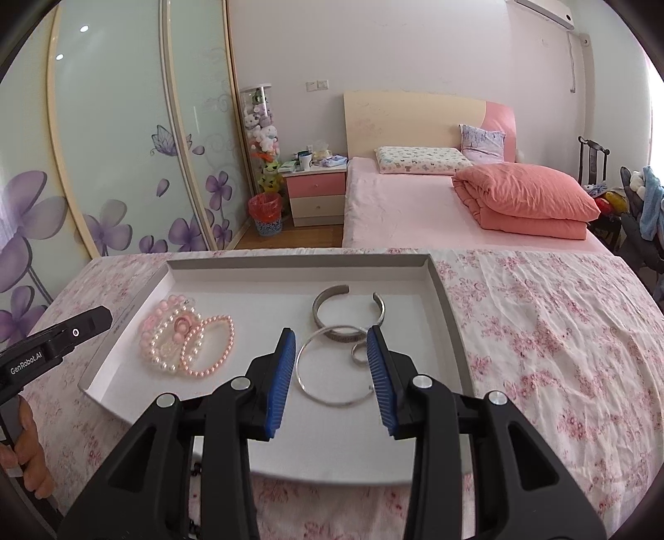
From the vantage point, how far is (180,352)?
194 millimetres

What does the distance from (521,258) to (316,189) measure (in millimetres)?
1675

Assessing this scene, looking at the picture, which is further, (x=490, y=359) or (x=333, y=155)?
(x=333, y=155)

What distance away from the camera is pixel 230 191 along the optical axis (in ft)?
5.858

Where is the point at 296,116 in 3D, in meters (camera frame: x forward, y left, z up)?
(1.804, 0.279, 1.239)

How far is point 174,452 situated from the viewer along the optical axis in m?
0.048

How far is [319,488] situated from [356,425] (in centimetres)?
5.2

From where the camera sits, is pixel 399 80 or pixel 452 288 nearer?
pixel 452 288

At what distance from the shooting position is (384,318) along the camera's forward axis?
22.6 centimetres

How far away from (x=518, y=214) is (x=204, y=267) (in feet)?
3.540

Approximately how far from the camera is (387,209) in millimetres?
1126

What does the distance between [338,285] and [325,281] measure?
0.020 meters

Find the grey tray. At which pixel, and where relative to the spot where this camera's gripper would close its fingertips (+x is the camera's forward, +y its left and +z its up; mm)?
[291, 262], offset (143, 44, 45)

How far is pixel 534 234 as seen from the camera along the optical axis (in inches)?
34.03

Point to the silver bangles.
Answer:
(336, 366)

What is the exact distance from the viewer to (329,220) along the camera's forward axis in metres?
1.939

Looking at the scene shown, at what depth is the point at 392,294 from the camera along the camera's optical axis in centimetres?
25.0

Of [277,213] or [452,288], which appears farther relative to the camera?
[277,213]

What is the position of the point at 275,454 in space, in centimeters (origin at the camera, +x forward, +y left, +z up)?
(13.6, 3.7, -12.3)
